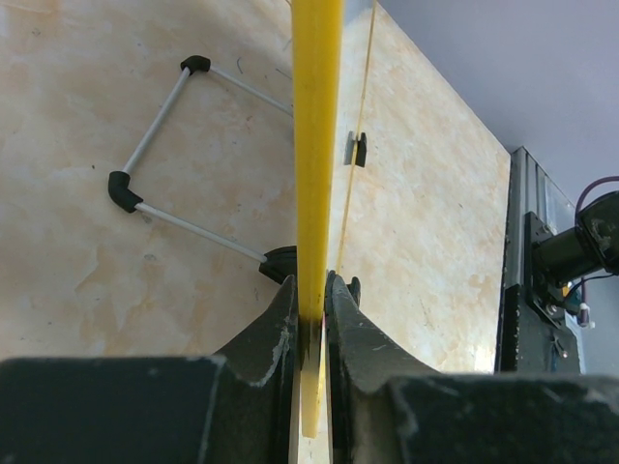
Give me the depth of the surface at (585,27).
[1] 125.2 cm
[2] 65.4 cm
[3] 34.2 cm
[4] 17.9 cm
2
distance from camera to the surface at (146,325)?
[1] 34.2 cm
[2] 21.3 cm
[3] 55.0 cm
2
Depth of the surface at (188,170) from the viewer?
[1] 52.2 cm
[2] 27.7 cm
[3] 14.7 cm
2
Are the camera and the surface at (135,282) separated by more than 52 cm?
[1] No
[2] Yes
1
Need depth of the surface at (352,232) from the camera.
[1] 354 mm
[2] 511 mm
1
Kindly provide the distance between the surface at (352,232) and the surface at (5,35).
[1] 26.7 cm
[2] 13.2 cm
1
